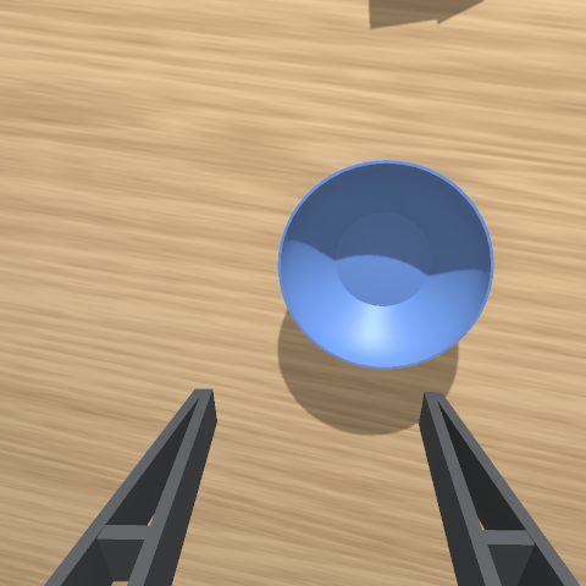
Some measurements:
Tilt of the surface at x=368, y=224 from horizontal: 0°
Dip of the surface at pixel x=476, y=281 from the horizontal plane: 54°
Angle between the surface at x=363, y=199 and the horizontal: 40°
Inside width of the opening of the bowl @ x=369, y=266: 12.4 cm
